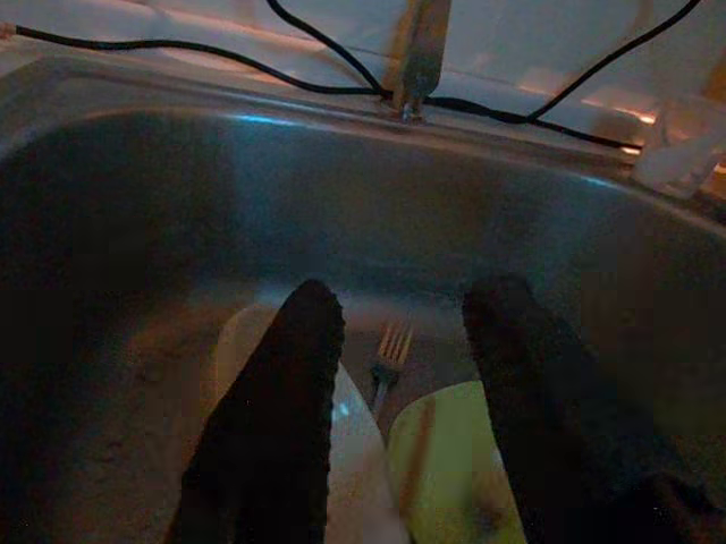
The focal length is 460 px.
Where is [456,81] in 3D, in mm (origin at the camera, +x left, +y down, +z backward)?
(-88, -191, -436)

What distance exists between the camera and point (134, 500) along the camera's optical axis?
247mm

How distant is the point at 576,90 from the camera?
46.7 centimetres

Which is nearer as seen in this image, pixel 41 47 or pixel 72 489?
pixel 72 489

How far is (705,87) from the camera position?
1.596 ft

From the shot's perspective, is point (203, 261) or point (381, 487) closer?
point (381, 487)

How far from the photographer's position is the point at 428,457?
31.7 cm

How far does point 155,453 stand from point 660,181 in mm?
443

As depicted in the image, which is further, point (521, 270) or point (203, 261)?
point (521, 270)

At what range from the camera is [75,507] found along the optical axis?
0.230m

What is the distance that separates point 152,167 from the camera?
290 millimetres

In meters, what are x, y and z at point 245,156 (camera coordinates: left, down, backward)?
(0.086, -0.088, -0.327)

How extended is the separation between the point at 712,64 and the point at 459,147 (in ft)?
1.065

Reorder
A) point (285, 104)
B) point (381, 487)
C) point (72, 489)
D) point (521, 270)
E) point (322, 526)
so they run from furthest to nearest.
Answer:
point (521, 270)
point (285, 104)
point (381, 487)
point (72, 489)
point (322, 526)

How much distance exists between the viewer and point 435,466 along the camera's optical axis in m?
0.313

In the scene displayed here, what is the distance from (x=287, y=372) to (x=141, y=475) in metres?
0.240

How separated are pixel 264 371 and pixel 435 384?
1.120 feet

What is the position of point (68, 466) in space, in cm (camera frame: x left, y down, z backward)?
(15.4, 9.7, -23.7)

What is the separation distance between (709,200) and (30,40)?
1.853 ft

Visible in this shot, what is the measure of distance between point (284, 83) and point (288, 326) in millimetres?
355

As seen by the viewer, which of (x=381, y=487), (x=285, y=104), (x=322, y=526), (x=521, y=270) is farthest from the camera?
(x=521, y=270)

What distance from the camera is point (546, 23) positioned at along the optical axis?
1.370ft

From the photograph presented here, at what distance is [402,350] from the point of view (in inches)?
16.25
